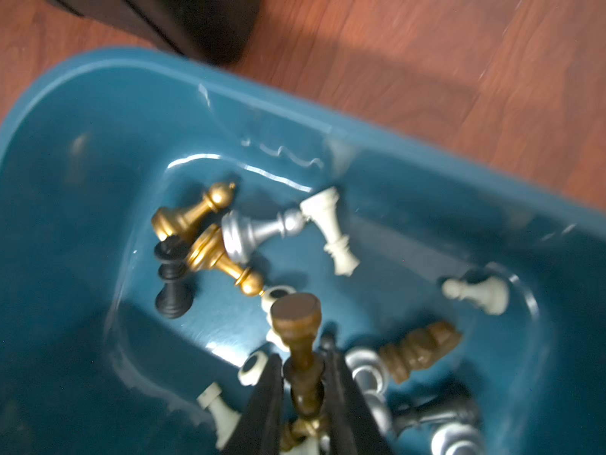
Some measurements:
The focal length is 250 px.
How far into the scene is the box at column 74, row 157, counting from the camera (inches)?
4.1 inches.

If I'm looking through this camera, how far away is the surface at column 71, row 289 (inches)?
4.9 inches.

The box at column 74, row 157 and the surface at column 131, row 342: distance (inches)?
3.9 inches.

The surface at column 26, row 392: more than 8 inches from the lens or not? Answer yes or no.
No.

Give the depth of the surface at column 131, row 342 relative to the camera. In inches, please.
6.0 inches.

